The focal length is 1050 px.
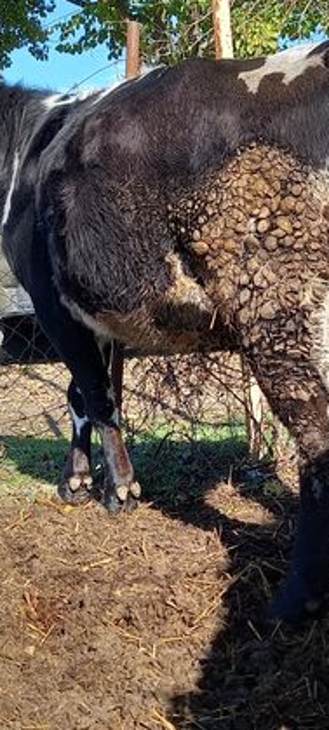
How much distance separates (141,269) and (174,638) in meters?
1.64

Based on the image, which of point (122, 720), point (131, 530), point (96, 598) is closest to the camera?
point (122, 720)

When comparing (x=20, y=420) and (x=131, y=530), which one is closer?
(x=131, y=530)

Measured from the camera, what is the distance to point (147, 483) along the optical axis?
20.8 ft

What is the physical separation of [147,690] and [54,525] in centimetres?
176

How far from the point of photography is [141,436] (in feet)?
25.2

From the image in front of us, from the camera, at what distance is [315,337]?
4295mm

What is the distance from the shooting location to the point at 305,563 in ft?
13.6

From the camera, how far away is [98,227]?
4.94 meters

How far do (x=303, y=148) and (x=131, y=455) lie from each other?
11.0 feet

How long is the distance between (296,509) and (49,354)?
268 inches

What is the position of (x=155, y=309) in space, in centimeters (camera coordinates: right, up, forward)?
(-4, 26, 491)

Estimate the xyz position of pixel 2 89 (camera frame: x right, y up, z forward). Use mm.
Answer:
(-1044, 1767, 6638)

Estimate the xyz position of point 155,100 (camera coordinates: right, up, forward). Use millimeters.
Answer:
(-42, 1219, 4742)

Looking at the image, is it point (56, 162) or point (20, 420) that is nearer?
point (56, 162)

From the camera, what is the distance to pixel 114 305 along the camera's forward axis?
5.11m

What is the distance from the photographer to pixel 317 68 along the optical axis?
171 inches

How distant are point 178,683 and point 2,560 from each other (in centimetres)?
136

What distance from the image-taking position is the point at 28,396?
10667 mm

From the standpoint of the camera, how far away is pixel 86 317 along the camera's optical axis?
17.9ft

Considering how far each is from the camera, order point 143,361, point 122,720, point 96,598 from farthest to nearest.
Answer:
point 143,361
point 96,598
point 122,720

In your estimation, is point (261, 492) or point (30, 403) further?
point (30, 403)

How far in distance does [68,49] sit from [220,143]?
16018 mm
